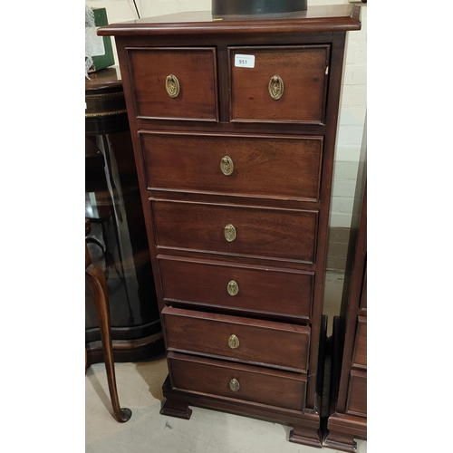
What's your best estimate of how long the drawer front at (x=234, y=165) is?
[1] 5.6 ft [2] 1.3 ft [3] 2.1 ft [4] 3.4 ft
2

